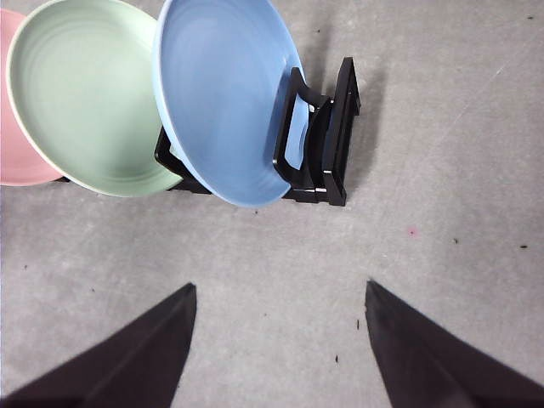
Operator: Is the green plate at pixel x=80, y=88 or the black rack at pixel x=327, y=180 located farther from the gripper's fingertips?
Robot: The green plate
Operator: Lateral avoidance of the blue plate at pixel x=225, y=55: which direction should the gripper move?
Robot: Right
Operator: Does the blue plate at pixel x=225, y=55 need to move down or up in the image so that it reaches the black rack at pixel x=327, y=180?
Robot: Down
